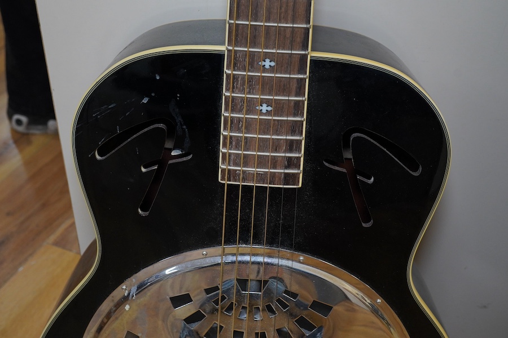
Operator: Range to the fret wire seen at column 270, row 24?
A) 33.9 cm
B) 50.8 cm
Robot: B
Operator: How wide should I open the fingers to get around the f-hole seen at column 366, row 176?
A) 11.6 cm
B) 5.8 cm
C) 45.7 cm
D) 23.0 cm
Robot: B
Operator: What depth would a depth sensor at the camera report for the f-hole seen at column 366, row 176?
A) 55.3 cm
B) 16.0 cm
C) 8.6 cm
D) 29.8 cm
Robot: A
Operator: wondering how long the fret wire seen at column 270, row 24 is
A) 3.7 cm
B) 7.9 cm
C) 5.4 cm
Robot: C
